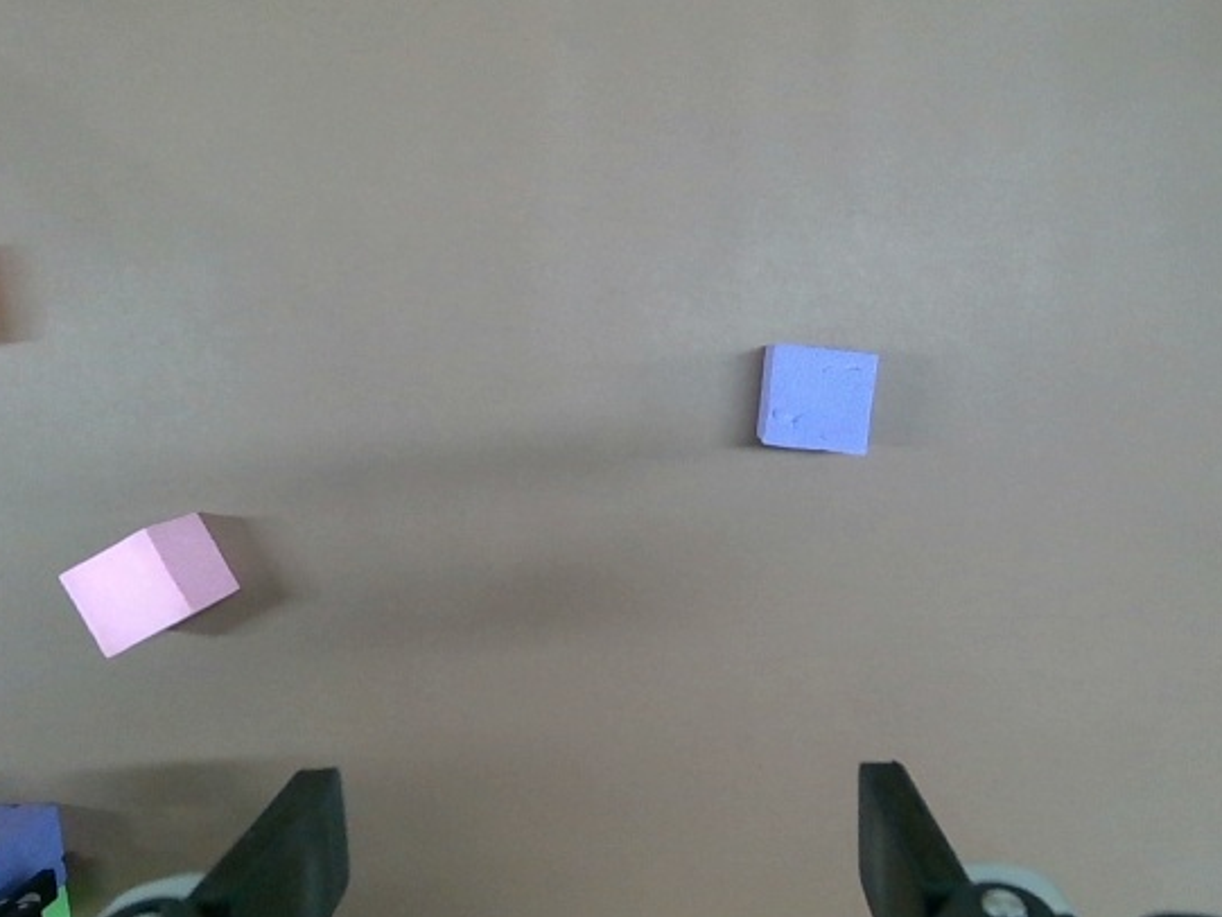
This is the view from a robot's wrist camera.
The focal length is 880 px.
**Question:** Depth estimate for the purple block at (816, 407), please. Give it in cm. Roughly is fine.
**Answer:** 50 centimetres

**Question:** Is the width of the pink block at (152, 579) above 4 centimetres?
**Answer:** Yes

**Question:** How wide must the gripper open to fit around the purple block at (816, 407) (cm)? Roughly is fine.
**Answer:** 6 centimetres

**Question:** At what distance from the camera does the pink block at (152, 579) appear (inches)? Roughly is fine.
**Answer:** 21 inches

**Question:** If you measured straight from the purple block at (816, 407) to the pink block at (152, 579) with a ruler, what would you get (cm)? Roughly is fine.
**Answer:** 41 centimetres

